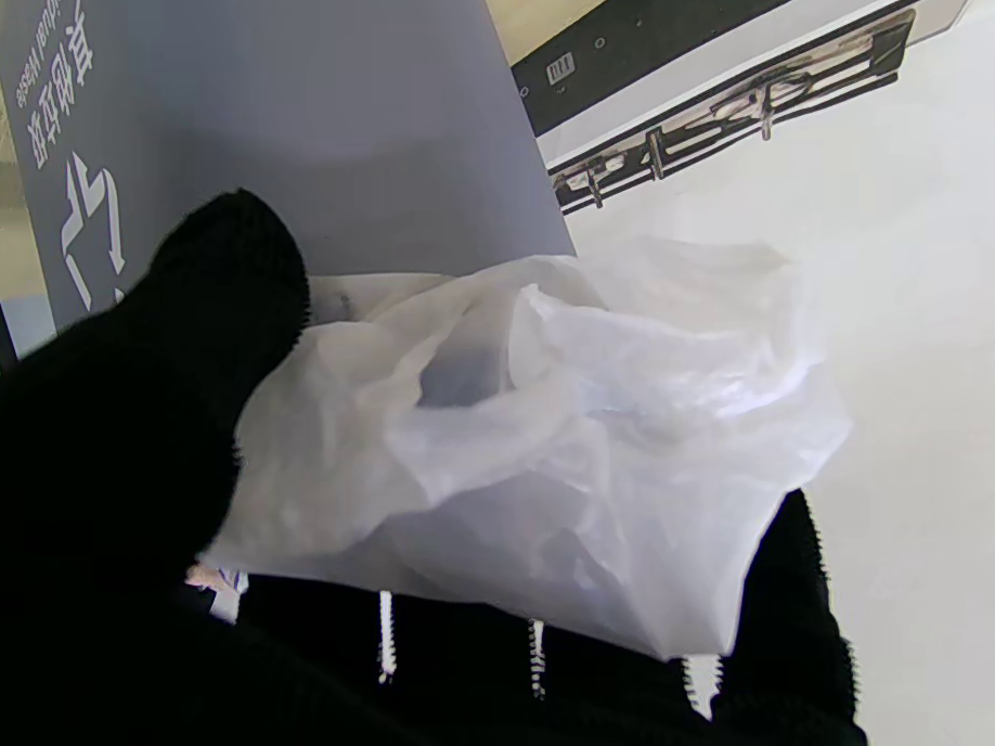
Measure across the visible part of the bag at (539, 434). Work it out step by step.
Real size ≈ 5.6 cm
Edges: (503, 608), (576, 258)
Size in the image = sqrt((576 - 503)^2 + (608 - 258)^2) = 358 px
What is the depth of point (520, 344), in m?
0.083
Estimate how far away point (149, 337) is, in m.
0.066
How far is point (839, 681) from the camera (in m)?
0.095
